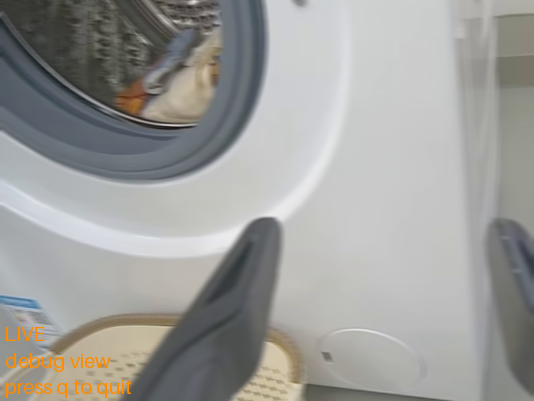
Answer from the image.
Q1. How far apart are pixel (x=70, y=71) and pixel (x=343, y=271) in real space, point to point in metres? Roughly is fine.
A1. 0.41 metres

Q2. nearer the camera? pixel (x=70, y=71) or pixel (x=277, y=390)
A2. pixel (x=277, y=390)

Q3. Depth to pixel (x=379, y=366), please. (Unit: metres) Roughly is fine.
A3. 0.50 metres

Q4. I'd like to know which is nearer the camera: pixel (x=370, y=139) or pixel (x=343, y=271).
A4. pixel (x=370, y=139)

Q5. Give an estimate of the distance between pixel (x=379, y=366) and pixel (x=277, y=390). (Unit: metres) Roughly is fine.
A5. 0.10 metres

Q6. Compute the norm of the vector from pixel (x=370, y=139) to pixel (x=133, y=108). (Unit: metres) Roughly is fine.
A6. 0.31 metres

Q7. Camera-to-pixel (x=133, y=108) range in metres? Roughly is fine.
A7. 0.57 metres

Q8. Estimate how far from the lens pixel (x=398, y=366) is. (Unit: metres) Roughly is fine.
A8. 0.49 metres

